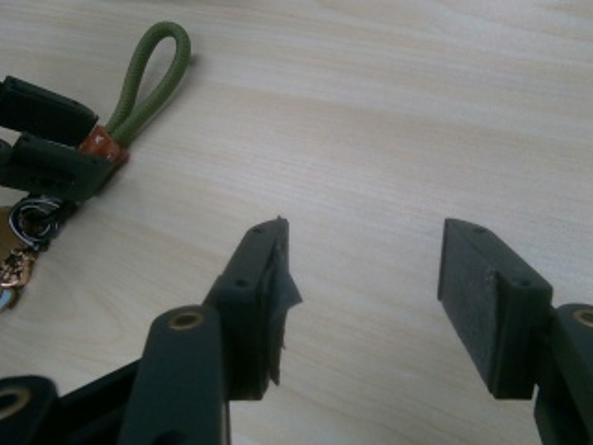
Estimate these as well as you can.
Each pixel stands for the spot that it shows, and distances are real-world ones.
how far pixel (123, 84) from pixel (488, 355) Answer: approx. 20.7 cm
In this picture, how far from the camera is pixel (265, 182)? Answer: approx. 17.6 cm
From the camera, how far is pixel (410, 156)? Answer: approx. 16.0 cm
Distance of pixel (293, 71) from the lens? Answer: approx. 18.9 cm
